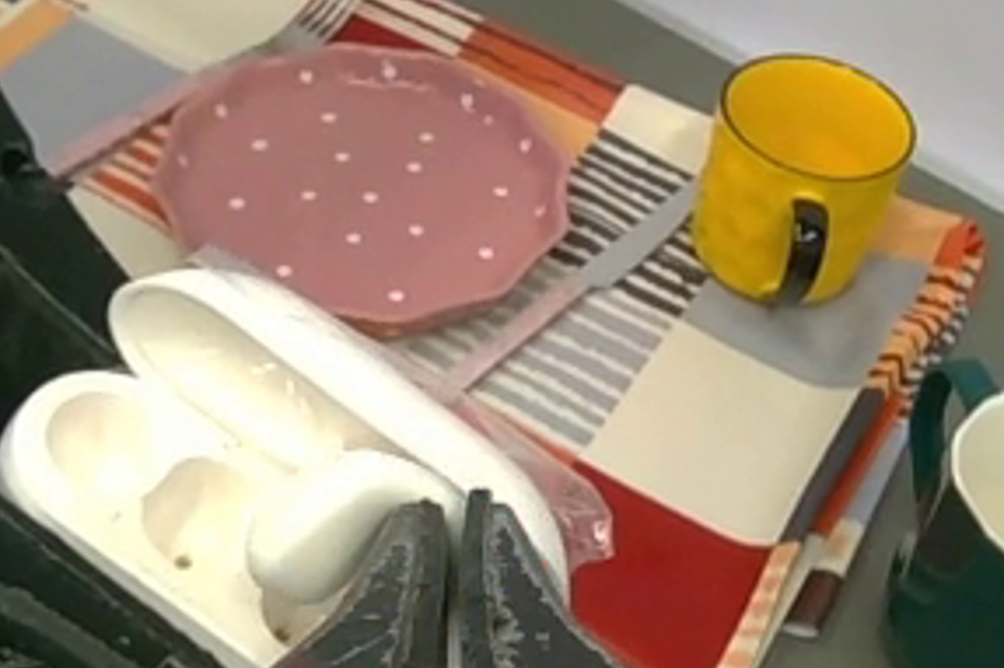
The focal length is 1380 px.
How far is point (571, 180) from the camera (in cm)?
69.1
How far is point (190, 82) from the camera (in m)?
0.701
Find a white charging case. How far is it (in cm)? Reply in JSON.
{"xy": [155, 466], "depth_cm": 16.4}
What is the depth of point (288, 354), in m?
0.160
